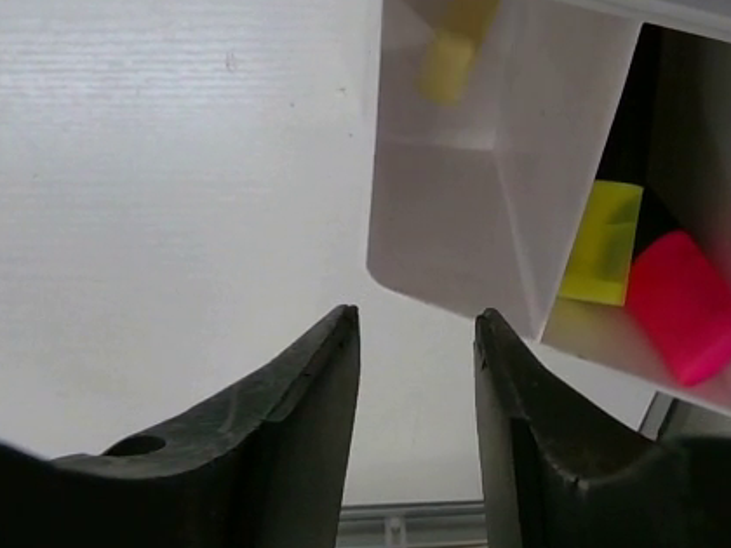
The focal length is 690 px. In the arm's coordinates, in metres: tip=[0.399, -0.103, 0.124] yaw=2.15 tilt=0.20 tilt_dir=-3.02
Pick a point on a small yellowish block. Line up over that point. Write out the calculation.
Small yellowish block: pixel (446, 66)
Where the gripper would land: (399, 96)
Gap right in the image ≈ 0.016 m
Gap up in the image ≈ 0.010 m
Image right, in the arm's axes = (cos(yaw), sin(yaw)) = (cos(2.15), sin(2.15)) = (-0.547, 0.837)
Image up, in the arm's axes = (-sin(yaw), cos(yaw)) = (-0.837, -0.547)
Move = gap right × image right + gap up × image up = 0.016 × (-0.547, 0.837) + 0.010 × (-0.837, -0.547) = (-0.017, 0.008) m
New position = tip + move = (0.399, -0.103) + (-0.017, 0.008) = (0.382, -0.095) m
Distance to move = √((-0.017)² + 0.008²) = 0.019 m
Lined up before the move (within 0.02 m)? 0.019 < 0.02, so yes
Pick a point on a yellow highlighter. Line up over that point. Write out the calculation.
Yellow highlighter: pixel (603, 244)
Where the gripper would land: (399, 96)
Gap right in the image ≈ 0.051 m
Gap up in the image ≈ -0.007 m
Image right, in the arm's axes = (cos(yaw), sin(yaw)) = (cos(2.15), sin(2.15)) = (-0.547, 0.837)
Image up, in the arm's axes = (-sin(yaw), cos(yaw)) = (-0.837, -0.547)
Move = gap right × image right + gap up × image up = 0.051 × (-0.547, 0.837) + (-0.007) × (-0.837, -0.547) = (-0.022, 0.047) m
New position = tip + move = (0.399, -0.103) + (-0.022, 0.047) = (0.377, -0.056) m
Distance to move = √((-0.022)² + 0.047²) = 0.052 m
Lined up before the move (within 0.02 m)? 0.052 ≥ 0.02, so no
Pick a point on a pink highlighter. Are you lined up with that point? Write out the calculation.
Pink highlighter: pixel (688, 308)
Where the gripper would land: (399, 96)
Gap right in the image ≈ 0.069 m
Gap up in the image ≈ -0.014 m
Image right, in the arm's axes = (cos(yaw), sin(yaw)) = (cos(2.15), sin(2.15)) = (-0.547, 0.837)
Image up, in the arm's axes = (-sin(yaw), cos(yaw)) = (-0.837, -0.547)
Move = gap right × image right + gap up × image up = 0.069 × (-0.547, 0.837) + (-0.014) × (-0.837, -0.547) = (-0.026, 0.065) m
New position = tip + move = (0.399, -0.103) + (-0.026, 0.065) = (0.373, -0.038) m
Distance to move = √((-0.026)² + 0.065²) = 0.070 m
Lined up (within 0.02 m)? 0.070 ≥ 0.02, so no
